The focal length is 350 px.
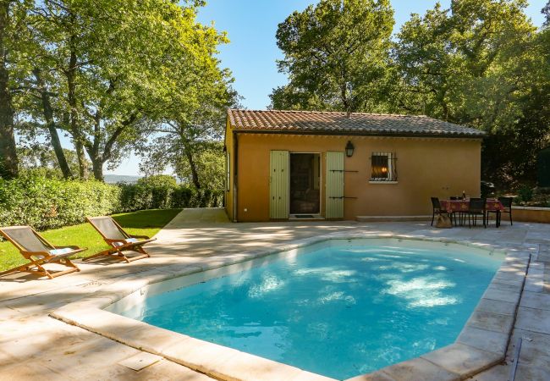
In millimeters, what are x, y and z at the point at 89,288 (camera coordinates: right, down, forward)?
(-2380, 1252, 4430)

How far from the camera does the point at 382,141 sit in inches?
505

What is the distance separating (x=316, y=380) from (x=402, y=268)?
5.21 m

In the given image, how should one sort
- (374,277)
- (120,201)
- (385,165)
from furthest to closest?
(120,201)
(385,165)
(374,277)

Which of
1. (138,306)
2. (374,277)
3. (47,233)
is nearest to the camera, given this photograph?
(138,306)

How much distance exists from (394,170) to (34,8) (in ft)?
41.9

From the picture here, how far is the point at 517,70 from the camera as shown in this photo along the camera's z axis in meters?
17.5

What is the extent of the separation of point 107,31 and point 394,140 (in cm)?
1014

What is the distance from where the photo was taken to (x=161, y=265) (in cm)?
570

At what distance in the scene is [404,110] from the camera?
78.4ft

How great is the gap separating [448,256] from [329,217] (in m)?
5.20

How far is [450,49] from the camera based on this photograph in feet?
68.4

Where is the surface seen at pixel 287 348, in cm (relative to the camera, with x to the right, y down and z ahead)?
(14, 176, 386)

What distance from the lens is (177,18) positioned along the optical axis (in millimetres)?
13672

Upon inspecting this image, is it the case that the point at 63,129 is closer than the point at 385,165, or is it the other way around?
the point at 385,165

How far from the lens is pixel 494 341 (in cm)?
294

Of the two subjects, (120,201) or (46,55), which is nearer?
(46,55)

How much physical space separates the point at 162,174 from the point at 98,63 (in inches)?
783

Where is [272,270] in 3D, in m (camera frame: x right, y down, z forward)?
(-0.06, 1.52, 6.55)

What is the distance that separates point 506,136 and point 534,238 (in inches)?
549

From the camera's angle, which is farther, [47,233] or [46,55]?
[46,55]

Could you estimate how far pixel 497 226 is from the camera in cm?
1049

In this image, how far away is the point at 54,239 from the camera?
8.41m
